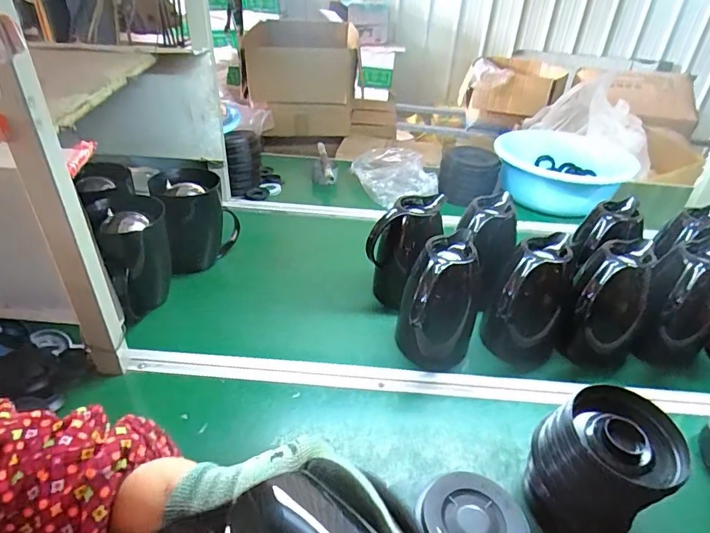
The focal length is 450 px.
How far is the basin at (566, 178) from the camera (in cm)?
129.5
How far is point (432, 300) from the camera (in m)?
0.675
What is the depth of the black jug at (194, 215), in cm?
90.8
